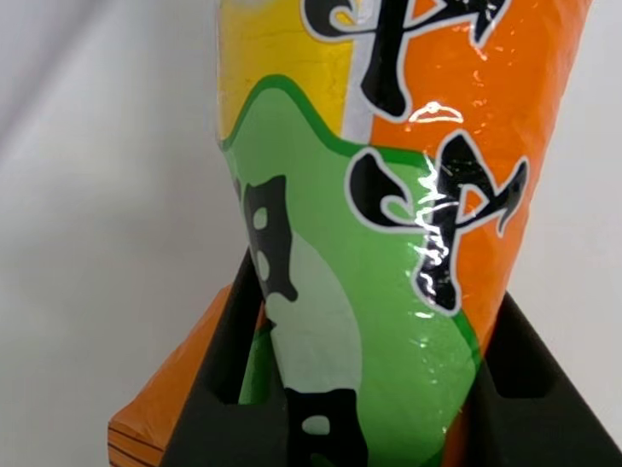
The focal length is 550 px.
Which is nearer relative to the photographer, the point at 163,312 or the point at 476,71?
the point at 476,71

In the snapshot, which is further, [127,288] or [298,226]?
[127,288]

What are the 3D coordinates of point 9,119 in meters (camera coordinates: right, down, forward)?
(-0.137, -0.051, 0.253)

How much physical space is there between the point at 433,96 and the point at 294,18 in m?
0.02

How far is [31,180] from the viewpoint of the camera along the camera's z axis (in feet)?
0.83

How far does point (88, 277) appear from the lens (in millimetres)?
232

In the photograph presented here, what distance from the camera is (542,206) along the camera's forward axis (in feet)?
0.68

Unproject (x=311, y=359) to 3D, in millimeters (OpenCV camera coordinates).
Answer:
(0, 16, 71)

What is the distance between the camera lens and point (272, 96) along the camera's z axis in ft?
0.23

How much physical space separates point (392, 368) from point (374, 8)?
1.68 inches

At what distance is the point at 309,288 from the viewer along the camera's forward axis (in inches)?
2.73

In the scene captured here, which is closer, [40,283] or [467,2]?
[467,2]

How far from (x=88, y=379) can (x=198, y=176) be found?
3.71 inches

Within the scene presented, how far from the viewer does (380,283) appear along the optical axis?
0.07m

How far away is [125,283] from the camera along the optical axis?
8.99 inches

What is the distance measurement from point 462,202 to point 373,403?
2.7 centimetres

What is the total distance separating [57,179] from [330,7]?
8.66 inches

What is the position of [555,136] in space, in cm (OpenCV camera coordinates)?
(9.5, -3.8, 21.4)

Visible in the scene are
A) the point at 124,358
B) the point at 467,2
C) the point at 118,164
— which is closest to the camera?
the point at 467,2

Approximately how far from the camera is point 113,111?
0.26m

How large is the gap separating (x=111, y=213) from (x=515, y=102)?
8.14 inches

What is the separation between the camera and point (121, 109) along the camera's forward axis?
0.26 metres

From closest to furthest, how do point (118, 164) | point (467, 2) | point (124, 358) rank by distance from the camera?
1. point (467, 2)
2. point (124, 358)
3. point (118, 164)
